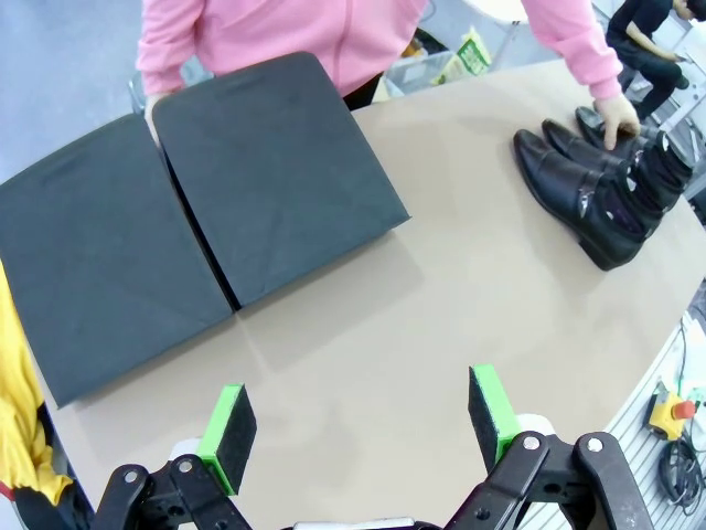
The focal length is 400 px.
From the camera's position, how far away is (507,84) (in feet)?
2.269

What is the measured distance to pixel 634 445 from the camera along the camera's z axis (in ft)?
1.951

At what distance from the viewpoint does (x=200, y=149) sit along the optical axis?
0.390 metres

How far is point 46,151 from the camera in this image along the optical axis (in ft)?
4.736

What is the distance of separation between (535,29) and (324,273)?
1.717 ft

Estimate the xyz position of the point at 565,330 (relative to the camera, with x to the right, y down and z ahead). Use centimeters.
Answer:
(29.4, 8.2, 50.4)

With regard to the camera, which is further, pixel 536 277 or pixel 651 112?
pixel 651 112

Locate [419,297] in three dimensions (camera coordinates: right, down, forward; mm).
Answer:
(79, 31, 484)

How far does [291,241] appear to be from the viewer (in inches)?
16.05

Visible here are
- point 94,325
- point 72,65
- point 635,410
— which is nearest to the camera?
point 94,325

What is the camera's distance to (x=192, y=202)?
0.381m

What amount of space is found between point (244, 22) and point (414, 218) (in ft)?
1.137

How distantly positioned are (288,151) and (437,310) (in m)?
0.256

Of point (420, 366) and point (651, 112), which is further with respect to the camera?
point (651, 112)

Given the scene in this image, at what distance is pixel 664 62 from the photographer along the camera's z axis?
1447 mm

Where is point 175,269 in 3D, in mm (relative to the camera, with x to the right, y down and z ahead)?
(-175, -2, 366)

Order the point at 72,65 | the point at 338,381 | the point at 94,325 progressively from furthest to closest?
the point at 72,65 → the point at 338,381 → the point at 94,325

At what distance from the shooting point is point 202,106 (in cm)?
39.7

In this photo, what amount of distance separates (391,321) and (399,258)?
8.3 centimetres

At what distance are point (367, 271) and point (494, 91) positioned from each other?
460 mm

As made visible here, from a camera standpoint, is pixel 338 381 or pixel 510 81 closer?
pixel 338 381

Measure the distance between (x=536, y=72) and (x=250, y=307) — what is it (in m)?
0.757

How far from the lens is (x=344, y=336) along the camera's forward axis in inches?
17.72
